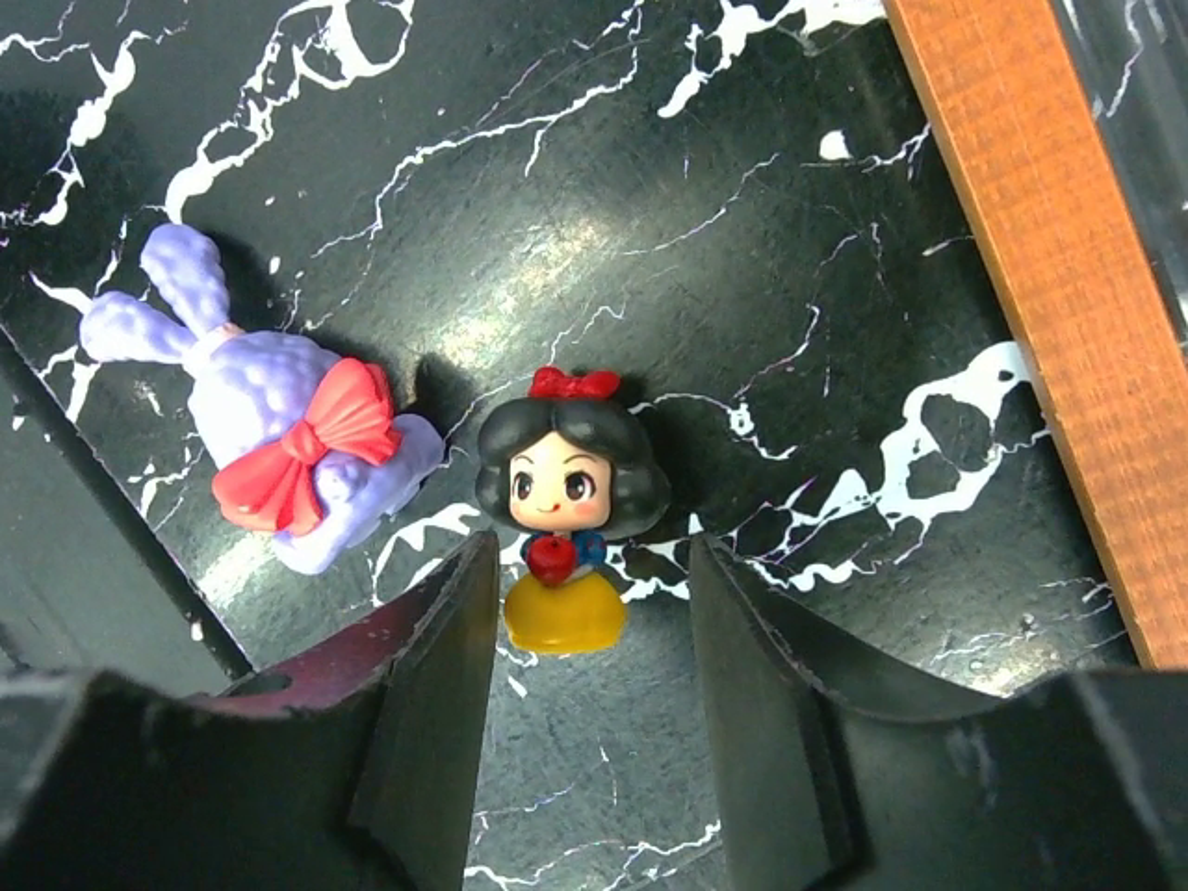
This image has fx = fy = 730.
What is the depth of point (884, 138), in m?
0.141
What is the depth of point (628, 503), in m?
0.141
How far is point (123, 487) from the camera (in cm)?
20.2
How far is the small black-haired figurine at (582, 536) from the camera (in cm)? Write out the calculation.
Actual size ≈ 5.7 cm
Endpoints: (544, 368), (608, 645)
Size in the image = √((608 − 544)² + (645 − 368)²) = 284 px
Distance from the camera = focal length × actual size ÷ size in the image = 730 × 5.7 ÷ 284 = 14.7 cm
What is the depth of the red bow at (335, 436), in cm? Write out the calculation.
Actual size ≈ 4.0 cm
Endpoints: (240, 525), (387, 388)
Size in the image = √((387 − 240)² + (525 − 388)²) = 201 px
Distance from the camera = focal length × actual size ÷ size in the image = 730 × 4.0 ÷ 201 = 14.5 cm
